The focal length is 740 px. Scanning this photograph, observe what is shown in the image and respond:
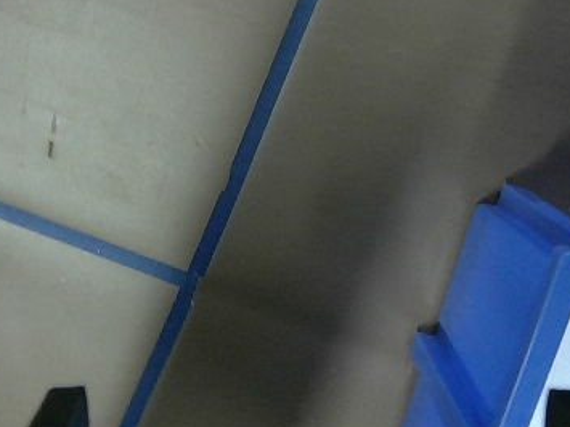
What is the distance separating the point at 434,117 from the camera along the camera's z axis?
1.332 ft

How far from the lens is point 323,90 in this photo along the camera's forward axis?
400 mm

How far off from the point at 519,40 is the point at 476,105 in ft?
0.131

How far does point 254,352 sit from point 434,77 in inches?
7.34

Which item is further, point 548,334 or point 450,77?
point 450,77

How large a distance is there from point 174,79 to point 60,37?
0.214ft

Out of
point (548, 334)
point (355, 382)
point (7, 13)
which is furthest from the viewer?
point (355, 382)

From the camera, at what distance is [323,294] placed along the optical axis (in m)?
0.431

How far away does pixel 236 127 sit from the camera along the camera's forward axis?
404 millimetres

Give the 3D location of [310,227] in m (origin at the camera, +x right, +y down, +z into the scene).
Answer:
(0.014, 0.007, 0.420)

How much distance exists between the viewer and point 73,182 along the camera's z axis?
1.344 ft

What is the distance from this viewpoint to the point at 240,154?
408 mm

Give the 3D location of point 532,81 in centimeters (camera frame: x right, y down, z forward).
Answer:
(13.2, -7.1, 40.2)

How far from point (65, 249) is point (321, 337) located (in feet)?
0.513

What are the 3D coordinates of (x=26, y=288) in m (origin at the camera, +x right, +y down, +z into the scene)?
(-0.150, 0.043, 0.425)

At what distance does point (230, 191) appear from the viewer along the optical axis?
41.3 centimetres

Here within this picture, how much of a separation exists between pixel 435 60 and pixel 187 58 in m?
0.133

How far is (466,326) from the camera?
0.393 meters

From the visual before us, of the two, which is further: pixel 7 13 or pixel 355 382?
pixel 355 382

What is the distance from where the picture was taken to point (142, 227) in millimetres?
418

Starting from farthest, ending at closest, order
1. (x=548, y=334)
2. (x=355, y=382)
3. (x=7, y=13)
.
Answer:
(x=355, y=382) > (x=7, y=13) > (x=548, y=334)

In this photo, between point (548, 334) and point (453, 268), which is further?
point (453, 268)

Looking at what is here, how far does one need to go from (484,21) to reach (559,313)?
17.4 cm
